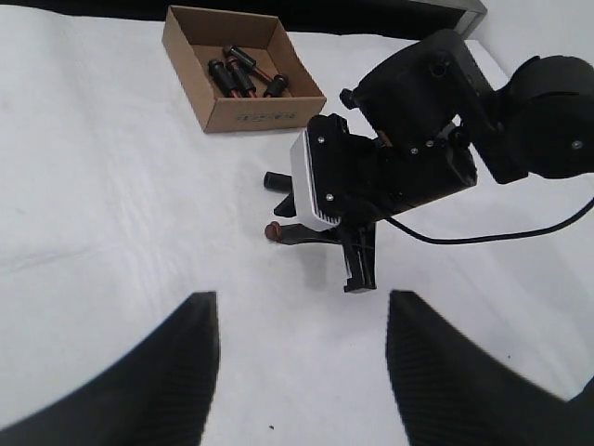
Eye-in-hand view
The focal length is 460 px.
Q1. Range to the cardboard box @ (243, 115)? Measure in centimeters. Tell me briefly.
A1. From the viewpoint of this photo, the cardboard box @ (243, 115) is 50.3 cm away.

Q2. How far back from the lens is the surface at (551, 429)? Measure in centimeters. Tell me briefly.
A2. The z-distance from the camera to the surface at (551, 429) is 6.1 cm.

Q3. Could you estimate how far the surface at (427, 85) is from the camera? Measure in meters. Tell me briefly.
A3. From the lens, the surface at (427, 85) is about 0.274 m away.

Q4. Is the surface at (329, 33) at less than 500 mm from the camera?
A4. Nope

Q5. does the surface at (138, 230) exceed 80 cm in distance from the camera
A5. Nope

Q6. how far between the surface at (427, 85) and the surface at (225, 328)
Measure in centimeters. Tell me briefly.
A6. The real-world distance between the surface at (427, 85) and the surface at (225, 328) is approximately 25.3 cm.

